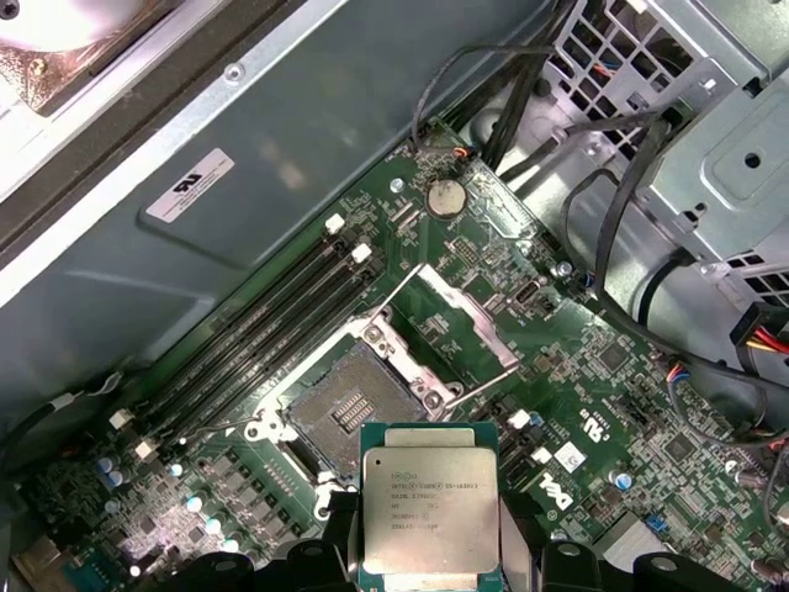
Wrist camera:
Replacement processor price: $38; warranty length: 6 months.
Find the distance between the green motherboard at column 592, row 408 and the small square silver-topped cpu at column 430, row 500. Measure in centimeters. 15 cm
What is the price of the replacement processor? $38
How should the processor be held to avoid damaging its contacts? By its edges
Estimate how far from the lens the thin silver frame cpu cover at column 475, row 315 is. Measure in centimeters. 26 cm
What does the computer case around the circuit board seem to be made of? It seems to be made of sheet metal.
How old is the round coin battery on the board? Can't tell from the photo
